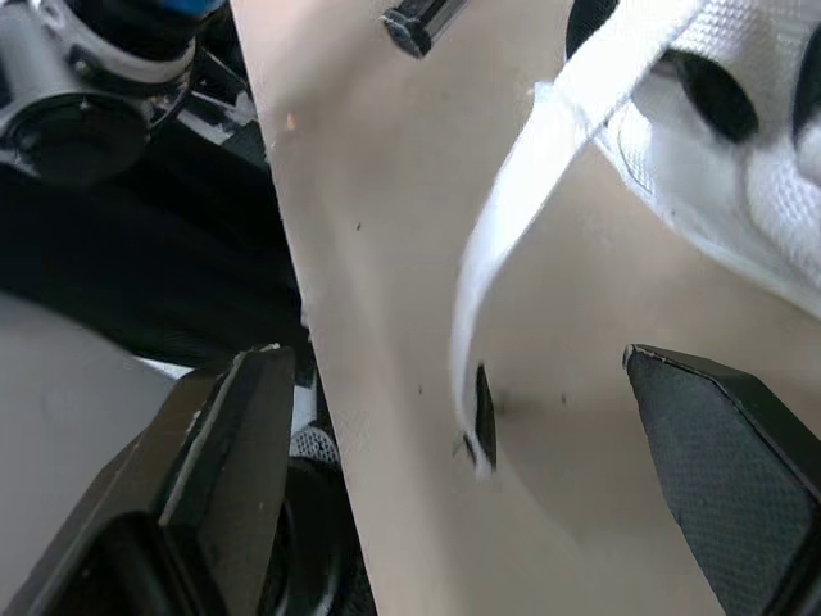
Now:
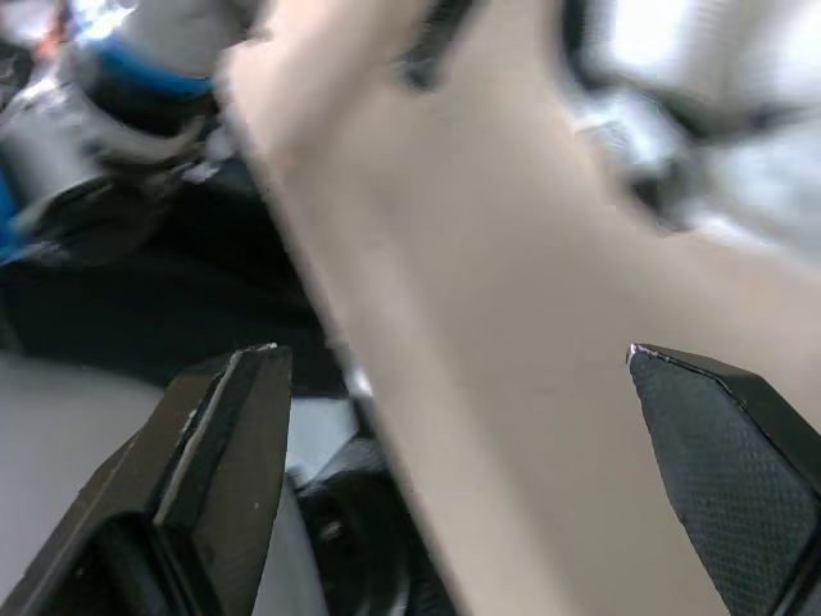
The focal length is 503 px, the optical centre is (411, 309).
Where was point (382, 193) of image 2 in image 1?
[359, 158]
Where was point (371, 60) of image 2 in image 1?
[377, 22]
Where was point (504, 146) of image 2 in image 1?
[487, 126]
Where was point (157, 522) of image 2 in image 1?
on the gripper
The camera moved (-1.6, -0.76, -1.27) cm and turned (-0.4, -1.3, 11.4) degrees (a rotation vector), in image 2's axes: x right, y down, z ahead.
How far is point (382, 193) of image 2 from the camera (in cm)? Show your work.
In image 1: (359, 158)
Lens distortion: small
With the camera's turn undone = (359, 158) rotated by (0.4, 1.3, -11.4) degrees = (341, 167)
Parallax in x = 341 - 382 = -41 px
Pixels from centre = 341 - 411 = -70 px
Depth = (focal length · move right - pixels from centre · move ahead) / parallax = (503 · (-1.6) - (-70) · (-1.27)) / (-41) = (-804.8 - 88.9) / (-41) = -893.7 / (-41) = 21.8 cm
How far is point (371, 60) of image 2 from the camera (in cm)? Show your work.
In image 1: (377, 22)
Lens distortion: small
With the camera's turn undone = (377, 22) rotated by (0.4, 1.3, -11.4) degrees = (332, 29)
Parallax in x = 332 - 371 = -39 px
Pixels from centre = 332 - 411 = -79 px
Depth = (focal length · move right - pixels from centre · move ahead) / parallax = (503 · (-1.6) - (-79) · (-1.27)) / (-39) = (-804.8 - 100.33) / (-39) = -905.13 / (-39) = 23.2 cm
